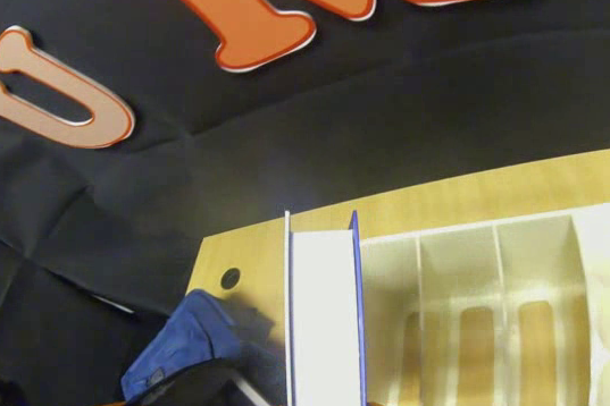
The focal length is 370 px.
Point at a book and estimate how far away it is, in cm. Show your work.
Location: (326, 349)
Edges: (287, 379), (363, 377)
Span in the image = √((363 − 287)² + (379 − 377)²) = 76 px
True span ≈ 3.2 cm
Depth = focal length × true span ÷ span in the image = 370 × 3.2 ÷ 76 = 15.6 cm
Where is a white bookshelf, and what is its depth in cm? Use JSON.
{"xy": [529, 315], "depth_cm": 41.3}
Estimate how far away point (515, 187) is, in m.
0.533
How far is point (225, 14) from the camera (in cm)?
28.9
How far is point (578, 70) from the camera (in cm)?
29.4
